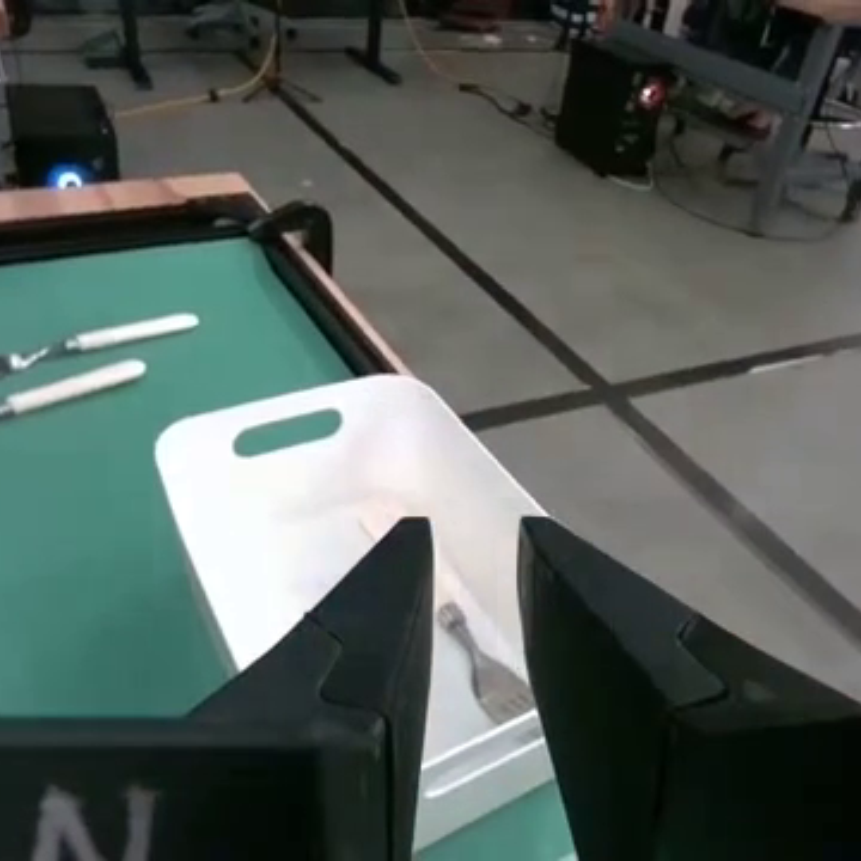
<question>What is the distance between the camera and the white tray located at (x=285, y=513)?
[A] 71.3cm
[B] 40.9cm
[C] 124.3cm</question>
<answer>B</answer>
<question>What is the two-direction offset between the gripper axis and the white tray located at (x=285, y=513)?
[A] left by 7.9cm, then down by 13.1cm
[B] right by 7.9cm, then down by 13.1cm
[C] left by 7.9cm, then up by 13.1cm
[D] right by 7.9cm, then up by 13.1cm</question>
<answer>A</answer>
